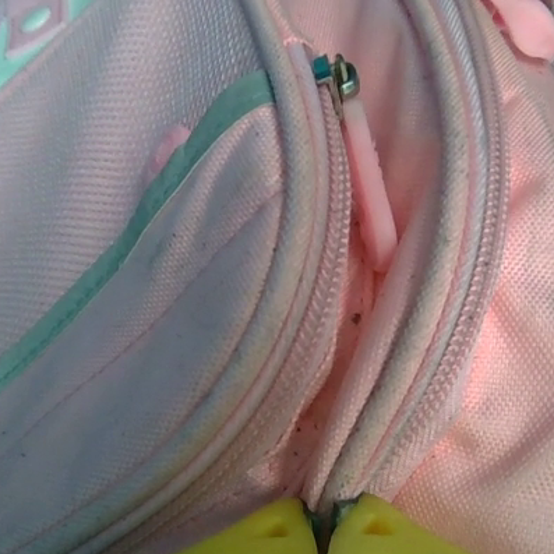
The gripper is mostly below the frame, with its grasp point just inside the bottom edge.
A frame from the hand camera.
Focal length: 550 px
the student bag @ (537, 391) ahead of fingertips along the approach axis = 8 mm
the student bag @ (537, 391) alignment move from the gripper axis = 35 mm to the right, 24 mm up
